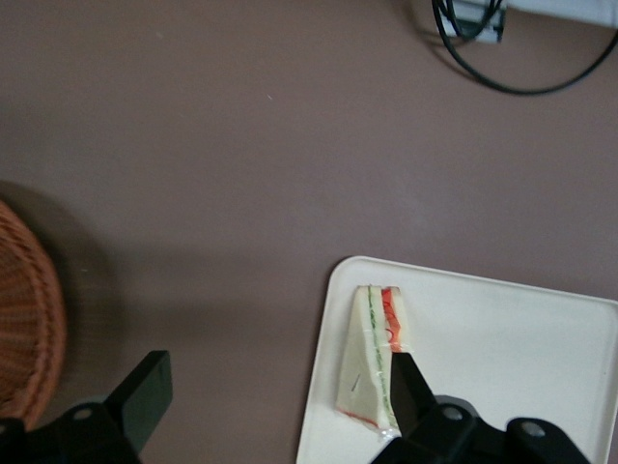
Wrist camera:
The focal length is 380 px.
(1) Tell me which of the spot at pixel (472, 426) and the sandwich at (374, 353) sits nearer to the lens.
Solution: the spot at pixel (472, 426)
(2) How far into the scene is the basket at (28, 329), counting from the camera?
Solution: 36.1 centimetres
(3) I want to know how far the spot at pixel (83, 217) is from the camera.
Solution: 37.9 centimetres
